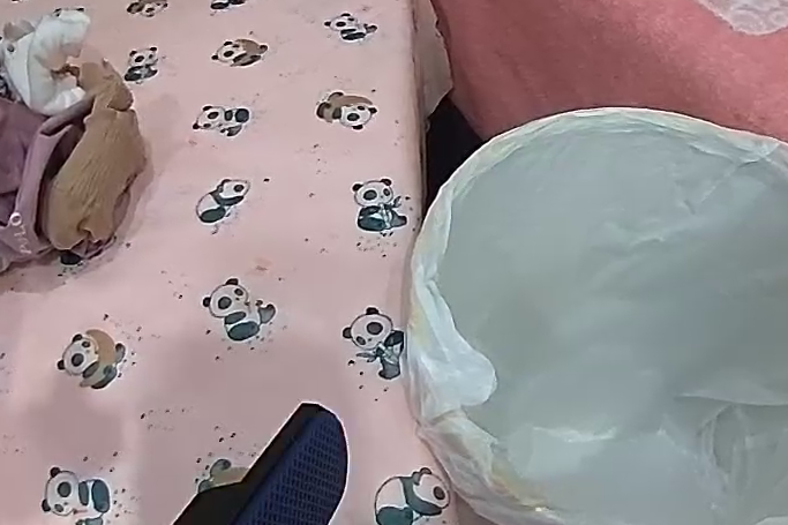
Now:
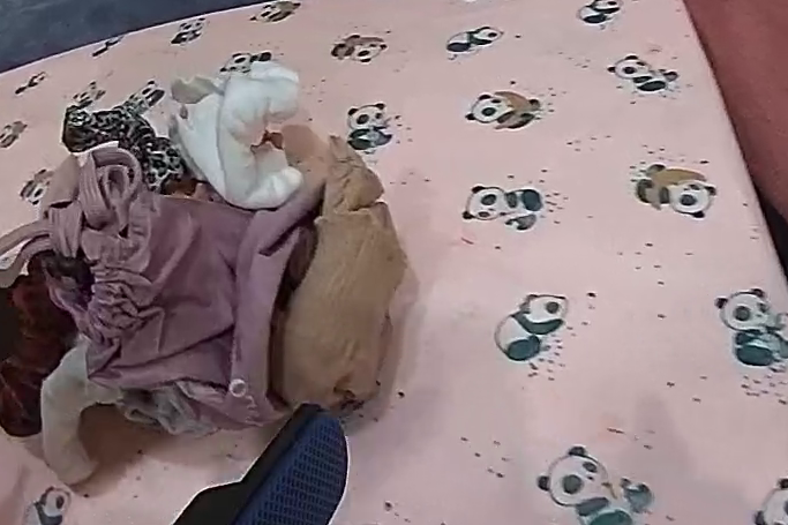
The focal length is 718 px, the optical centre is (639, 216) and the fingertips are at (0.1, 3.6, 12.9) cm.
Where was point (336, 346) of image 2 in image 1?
[81, 197]
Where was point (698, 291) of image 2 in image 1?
[343, 179]
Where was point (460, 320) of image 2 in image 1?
[177, 195]
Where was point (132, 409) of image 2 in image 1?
out of view
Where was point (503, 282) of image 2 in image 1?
[210, 170]
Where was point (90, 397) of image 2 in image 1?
out of view
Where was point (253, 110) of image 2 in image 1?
[53, 40]
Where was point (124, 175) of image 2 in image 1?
out of view
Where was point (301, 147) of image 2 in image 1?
[89, 76]
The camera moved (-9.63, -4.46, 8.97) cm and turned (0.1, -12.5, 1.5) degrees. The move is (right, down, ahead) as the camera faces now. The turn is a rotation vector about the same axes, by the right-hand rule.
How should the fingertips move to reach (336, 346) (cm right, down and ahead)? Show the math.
In image 1: (81, 197)
Lens distortion: too large to triangulate
Depth ≈ 21.6 cm
Right of the camera ≈ -9.8 cm
Down from the camera ≈ 4.2 cm
From the fingertips = (right, down, depth) - fingertips = (-9.8, 4.2, 21.6) - (0.1, 3.6, 12.9) = (-9.9, 0.6, 8.7) cm
Would closing now pinch that exact spot? no
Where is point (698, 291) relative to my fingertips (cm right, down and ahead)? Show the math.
In image 1: (343, 179)
Lens distortion: too large to triangulate
Depth ≈ 27.8 cm
Right of the camera = (x - centre x) × depth / focal length = (698 - 639) × 27.8 / 718 = 2.3 cm
Down from the camera = (y - centre y) × depth / focal length = (291 - 216) × 27.8 / 718 = 2.9 cm
From the fingertips = (right, down, depth) - fingertips = (2.3, 2.9, 27.8) - (0.1, 3.6, 12.9) = (2.2, -0.7, 14.9) cm
Would closing now pinch that exact spot? no
